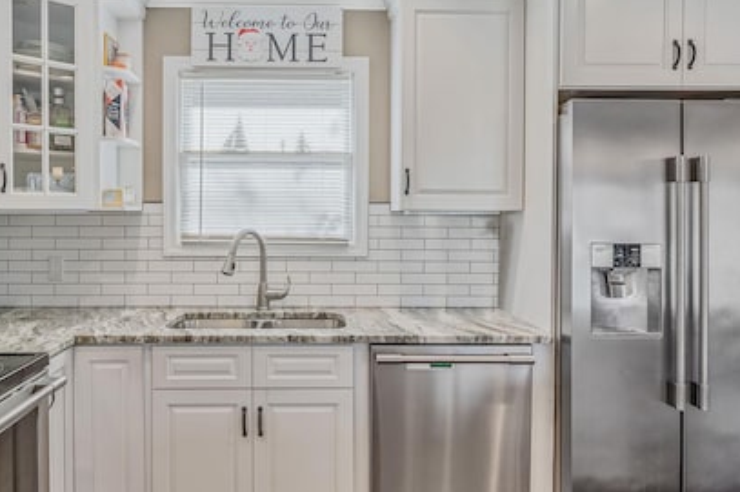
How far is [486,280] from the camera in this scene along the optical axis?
128 inches

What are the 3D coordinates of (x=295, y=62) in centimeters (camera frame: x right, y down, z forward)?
(-35, -85, 310)

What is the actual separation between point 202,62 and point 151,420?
1.60 metres

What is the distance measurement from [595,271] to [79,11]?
2.23 m

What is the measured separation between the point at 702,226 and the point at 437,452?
123 cm

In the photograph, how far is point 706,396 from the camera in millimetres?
2455

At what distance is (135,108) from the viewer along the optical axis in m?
3.01

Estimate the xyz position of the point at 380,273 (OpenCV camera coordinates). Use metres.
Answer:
(0.05, 0.13, 3.23)

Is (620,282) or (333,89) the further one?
(333,89)

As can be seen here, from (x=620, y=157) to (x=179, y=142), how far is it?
1.90 metres

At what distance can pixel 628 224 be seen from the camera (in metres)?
2.44

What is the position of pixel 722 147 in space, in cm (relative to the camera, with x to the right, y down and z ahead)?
(121, -34, 246)

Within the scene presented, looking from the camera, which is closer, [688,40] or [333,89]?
[688,40]

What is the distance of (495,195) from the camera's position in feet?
9.52

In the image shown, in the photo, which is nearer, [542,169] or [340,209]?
[542,169]

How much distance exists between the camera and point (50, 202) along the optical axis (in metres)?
2.59

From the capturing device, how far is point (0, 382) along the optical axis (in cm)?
182

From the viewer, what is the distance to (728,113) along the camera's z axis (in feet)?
8.05

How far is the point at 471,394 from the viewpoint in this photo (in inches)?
102

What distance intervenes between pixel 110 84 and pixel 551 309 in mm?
2019

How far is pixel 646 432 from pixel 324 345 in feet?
3.83
